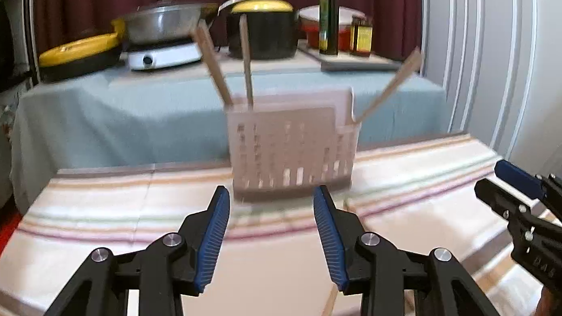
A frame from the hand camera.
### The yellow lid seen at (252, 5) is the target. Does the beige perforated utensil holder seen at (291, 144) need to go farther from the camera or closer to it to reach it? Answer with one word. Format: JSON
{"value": "farther"}

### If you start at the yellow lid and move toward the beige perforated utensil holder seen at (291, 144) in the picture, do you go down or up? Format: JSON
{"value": "down"}

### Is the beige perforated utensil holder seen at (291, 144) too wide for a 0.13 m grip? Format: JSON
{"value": true}

